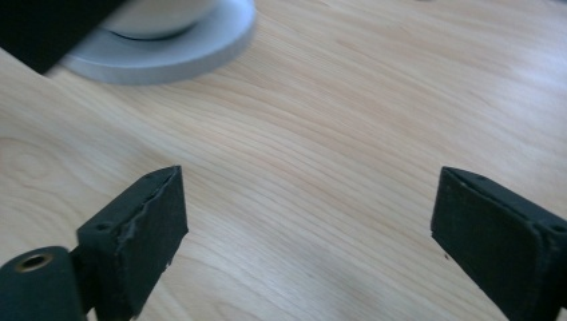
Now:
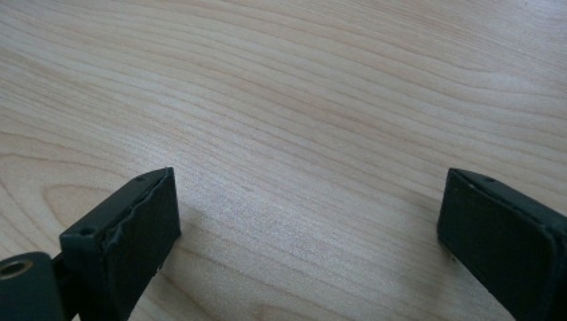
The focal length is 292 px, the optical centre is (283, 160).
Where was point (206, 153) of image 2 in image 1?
[278, 240]
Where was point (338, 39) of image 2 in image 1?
[379, 157]
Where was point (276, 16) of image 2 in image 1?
[331, 132]
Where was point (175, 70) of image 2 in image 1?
[254, 166]
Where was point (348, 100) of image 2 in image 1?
[386, 210]
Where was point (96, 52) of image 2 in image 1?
[193, 143]
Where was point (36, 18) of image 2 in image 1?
[149, 108]
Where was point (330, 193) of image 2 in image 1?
[373, 286]
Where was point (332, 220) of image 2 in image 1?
[374, 309]
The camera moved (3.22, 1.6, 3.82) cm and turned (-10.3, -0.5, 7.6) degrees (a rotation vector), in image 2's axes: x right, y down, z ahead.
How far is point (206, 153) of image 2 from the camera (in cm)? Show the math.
Match in image 1: (278, 240)
Lens distortion: small
Without the rotation = (278, 240) rotated by (10.3, 0.5, -7.6) degrees = (288, 186)
Shift in x = 288 - 206 = 82 px
Pixels from centre = 288 - 283 = 5 px
Depth = (focal length * move right - pixels from centre * move ahead) / shift = (292 * 3.22 - 5 * 3.82) / 82 = (940.24 - 19.1) / 82 = 921.14 / 82 = 11.2 cm
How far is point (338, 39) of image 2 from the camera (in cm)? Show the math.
Match in image 1: (379, 157)
Lens distortion: small
Without the rotation = (379, 157) rotated by (10.3, 0.5, -7.6) degrees = (379, 91)
Shift in y = 91 - 39 = 52 px
Pixels from centre = 91 - 160 = -69 px
Depth = (focal length * move down - pixels from centre * move ahead) / shift = (292 * 1.6 - (-69) * 3.82) / 52 = (467.2 - (-263.58)) / 52 = 730.78 / 52 = 14.1 cm
